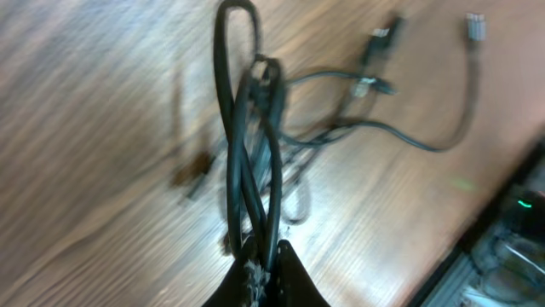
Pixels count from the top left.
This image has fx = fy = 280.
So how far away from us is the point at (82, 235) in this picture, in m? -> approx. 0.187 m
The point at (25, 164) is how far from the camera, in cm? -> approx. 16.5 cm
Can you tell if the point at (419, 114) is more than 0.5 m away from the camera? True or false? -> false
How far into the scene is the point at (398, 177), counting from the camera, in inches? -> approx. 12.0 in
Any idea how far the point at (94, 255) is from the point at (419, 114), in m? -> approx. 0.321 m
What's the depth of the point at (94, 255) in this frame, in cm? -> approx. 19.3 cm
